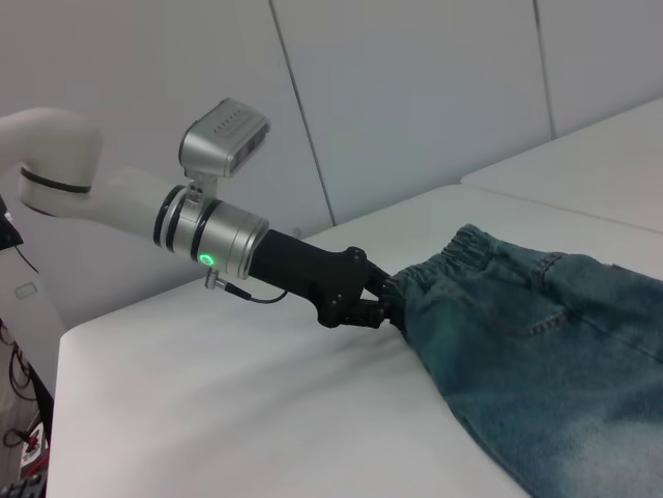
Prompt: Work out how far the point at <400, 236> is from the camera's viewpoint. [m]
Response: Roughly 0.813m from the viewpoint.

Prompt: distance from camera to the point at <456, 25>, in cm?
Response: Estimated at 90.0cm.

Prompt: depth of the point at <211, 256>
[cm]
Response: The depth is 50.4cm.

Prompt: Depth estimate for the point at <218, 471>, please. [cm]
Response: Roughly 45.9cm.

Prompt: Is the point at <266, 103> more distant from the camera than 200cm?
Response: no

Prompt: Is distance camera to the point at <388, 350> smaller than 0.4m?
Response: no

